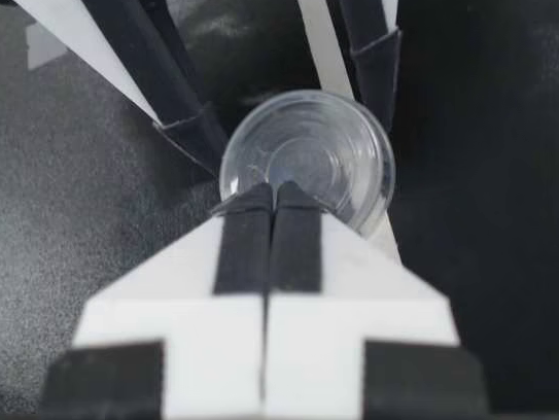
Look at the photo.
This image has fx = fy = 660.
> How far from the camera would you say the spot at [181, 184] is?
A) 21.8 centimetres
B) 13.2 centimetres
A)
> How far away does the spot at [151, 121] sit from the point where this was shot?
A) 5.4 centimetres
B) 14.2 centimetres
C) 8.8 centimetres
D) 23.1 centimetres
D)
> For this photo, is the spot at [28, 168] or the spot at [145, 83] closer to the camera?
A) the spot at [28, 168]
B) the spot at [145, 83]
B)
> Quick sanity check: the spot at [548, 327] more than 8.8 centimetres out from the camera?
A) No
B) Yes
B)
